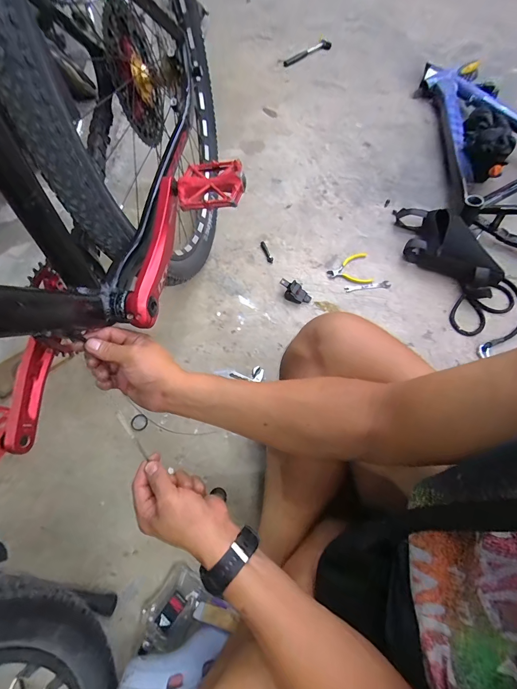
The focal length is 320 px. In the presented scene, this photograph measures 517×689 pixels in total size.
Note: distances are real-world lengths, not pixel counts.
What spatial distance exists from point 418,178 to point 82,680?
1.298m

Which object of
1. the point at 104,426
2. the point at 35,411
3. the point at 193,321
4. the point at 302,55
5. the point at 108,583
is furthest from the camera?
the point at 302,55

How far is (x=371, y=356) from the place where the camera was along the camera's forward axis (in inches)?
16.81

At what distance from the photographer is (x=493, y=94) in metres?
1.102

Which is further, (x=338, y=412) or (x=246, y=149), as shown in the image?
(x=246, y=149)

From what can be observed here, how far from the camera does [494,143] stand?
89.4cm

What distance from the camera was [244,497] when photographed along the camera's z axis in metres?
0.604

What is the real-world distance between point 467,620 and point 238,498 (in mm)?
391

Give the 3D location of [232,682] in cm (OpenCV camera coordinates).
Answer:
(-3.0, 38.3, 36.3)

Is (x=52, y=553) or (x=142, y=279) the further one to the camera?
(x=52, y=553)

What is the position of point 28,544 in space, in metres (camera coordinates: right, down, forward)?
(-0.405, 0.352, 0.566)

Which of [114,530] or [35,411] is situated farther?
[114,530]

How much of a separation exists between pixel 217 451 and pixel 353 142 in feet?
3.499

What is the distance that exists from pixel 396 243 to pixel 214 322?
53.4 centimetres

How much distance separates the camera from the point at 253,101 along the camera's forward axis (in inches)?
45.85

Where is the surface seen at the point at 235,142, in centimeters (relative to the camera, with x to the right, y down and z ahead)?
(-7.6, -66.2, 104.8)

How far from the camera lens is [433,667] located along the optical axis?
302 millimetres

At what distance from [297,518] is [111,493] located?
351 millimetres

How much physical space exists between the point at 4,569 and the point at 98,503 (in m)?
0.168

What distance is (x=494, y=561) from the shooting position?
27.1cm

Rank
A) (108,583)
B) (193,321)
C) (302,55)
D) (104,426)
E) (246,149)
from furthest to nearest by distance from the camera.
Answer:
(302,55) → (246,149) → (193,321) → (104,426) → (108,583)

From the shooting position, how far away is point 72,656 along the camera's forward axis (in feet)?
1.163

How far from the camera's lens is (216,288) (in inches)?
31.39
